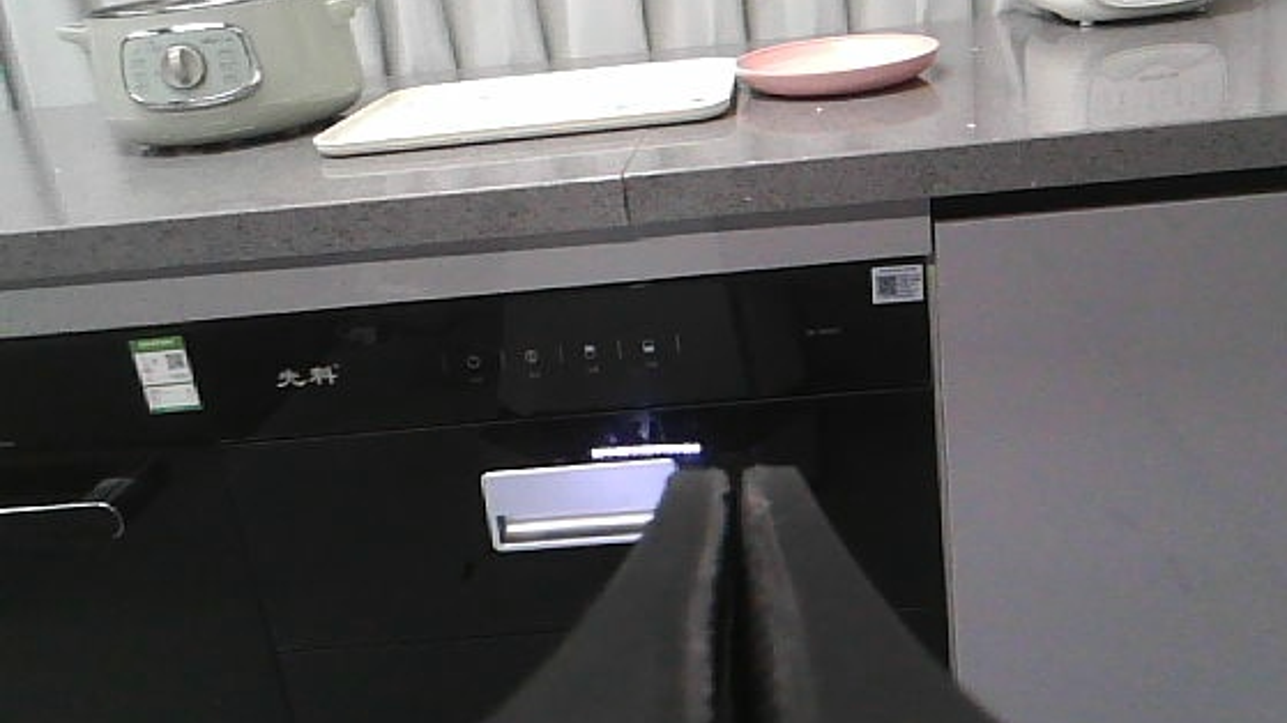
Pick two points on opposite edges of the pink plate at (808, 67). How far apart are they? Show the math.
Real span ≈ 18.2 cm
Endpoints: (737, 74), (932, 56)
Span in the image = √((932 - 737)² + (74 - 56)²) = 196 px
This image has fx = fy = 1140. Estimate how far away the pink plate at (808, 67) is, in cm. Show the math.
Distance = focal length · real span / span in the image = 1140 · 18.2 / 196 = 105.9 cm
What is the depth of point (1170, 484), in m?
0.929
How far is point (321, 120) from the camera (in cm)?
119.5
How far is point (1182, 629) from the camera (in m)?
0.976
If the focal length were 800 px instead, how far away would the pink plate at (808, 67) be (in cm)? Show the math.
Distance = focal length · real span / span in the image = 800 · 18.2 / 196 = 74.3 cm
